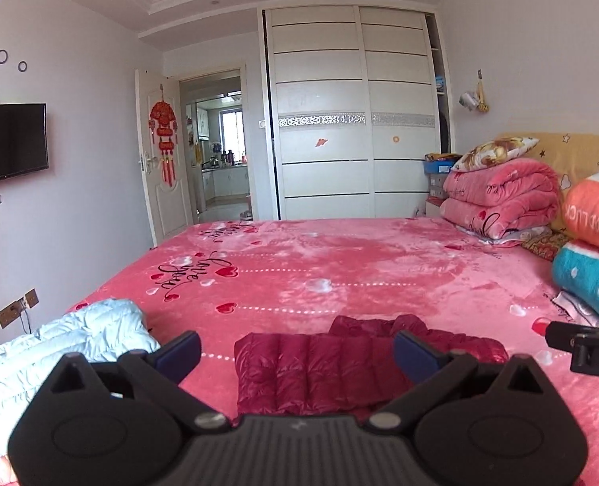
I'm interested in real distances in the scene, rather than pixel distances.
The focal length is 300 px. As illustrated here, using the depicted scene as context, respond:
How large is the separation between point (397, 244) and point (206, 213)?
106.75 inches

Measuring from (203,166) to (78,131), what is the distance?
2012 millimetres

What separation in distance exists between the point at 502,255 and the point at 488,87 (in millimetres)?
1343

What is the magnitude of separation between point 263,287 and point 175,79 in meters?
2.734

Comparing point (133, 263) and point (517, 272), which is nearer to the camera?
point (517, 272)

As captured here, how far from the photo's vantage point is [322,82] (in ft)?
7.026

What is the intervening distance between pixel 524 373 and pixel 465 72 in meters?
2.420

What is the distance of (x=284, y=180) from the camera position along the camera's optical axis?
2.414m

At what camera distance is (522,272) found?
72.6cm

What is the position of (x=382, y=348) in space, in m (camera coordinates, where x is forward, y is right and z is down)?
(0.420, 0.127, 0.158)

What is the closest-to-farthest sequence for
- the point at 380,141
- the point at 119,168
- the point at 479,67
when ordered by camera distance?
the point at 479,67 → the point at 119,168 → the point at 380,141

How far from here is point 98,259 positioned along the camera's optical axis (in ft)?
5.538

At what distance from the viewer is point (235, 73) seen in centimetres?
258.1

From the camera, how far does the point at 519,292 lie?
62.0cm

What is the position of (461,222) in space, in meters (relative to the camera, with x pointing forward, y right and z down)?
(1.245, 0.754, -0.109)

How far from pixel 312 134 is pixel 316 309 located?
1928 millimetres

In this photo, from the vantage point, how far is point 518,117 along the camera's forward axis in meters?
1.233

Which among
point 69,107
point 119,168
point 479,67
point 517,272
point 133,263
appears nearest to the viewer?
point 517,272

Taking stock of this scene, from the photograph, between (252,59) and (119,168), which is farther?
(252,59)

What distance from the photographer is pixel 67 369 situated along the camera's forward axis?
0.066m

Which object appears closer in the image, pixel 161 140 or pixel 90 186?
pixel 90 186

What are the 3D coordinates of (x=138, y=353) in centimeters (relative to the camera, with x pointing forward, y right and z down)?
(8.6, -5.5, 3.7)

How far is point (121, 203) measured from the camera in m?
1.950
